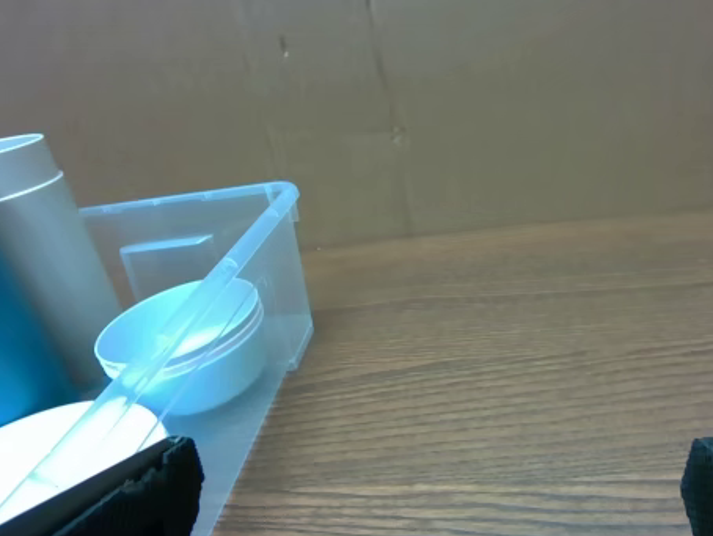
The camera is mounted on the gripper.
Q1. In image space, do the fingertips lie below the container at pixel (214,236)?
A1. Yes

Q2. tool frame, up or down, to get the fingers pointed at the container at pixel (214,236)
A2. Down

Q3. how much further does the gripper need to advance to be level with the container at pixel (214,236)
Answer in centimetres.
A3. 36.5 cm

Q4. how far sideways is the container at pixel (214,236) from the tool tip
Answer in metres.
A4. Left by 0.204 m

